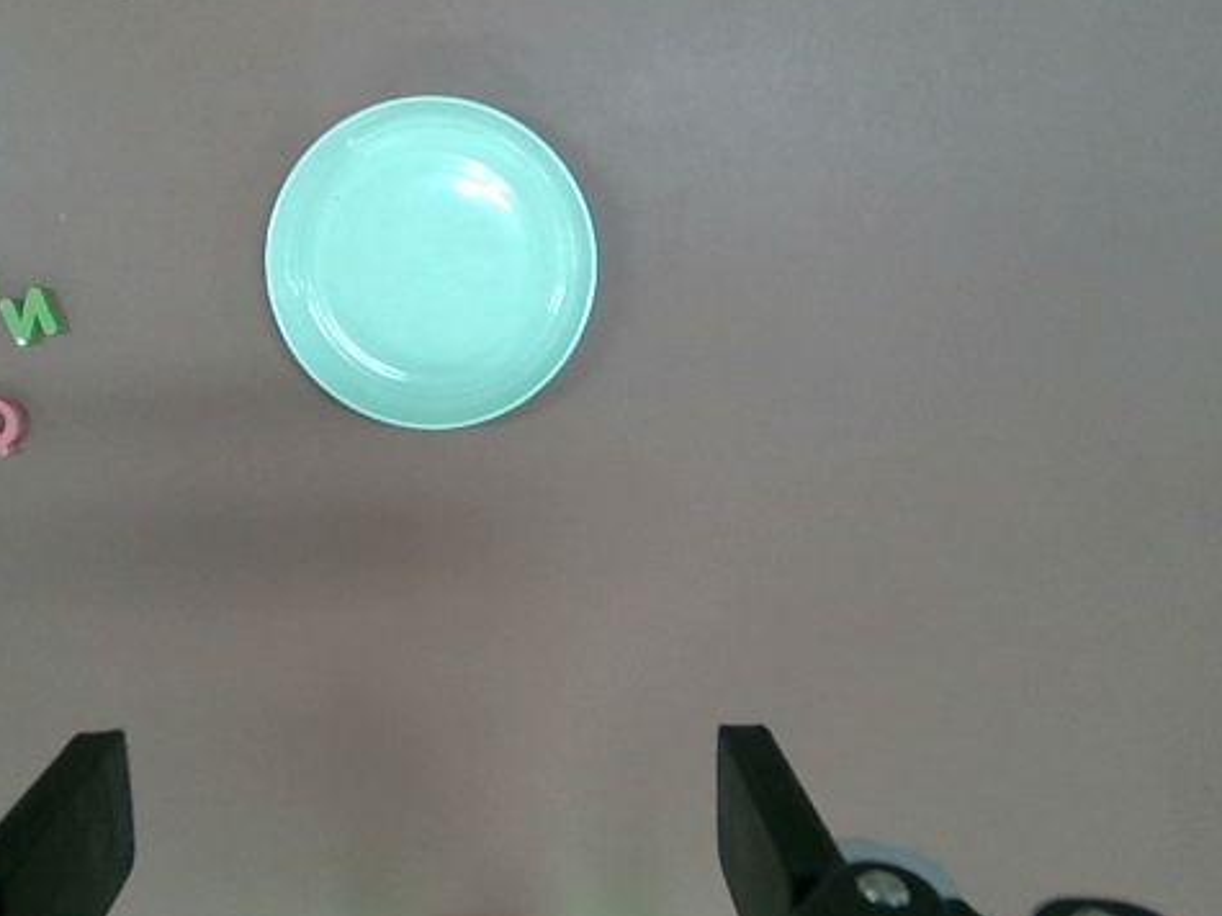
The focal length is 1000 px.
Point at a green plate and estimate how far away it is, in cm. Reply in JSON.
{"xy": [428, 235], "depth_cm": 61.5}
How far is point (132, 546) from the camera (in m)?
0.66
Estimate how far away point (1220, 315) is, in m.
0.61
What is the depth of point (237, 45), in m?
0.60
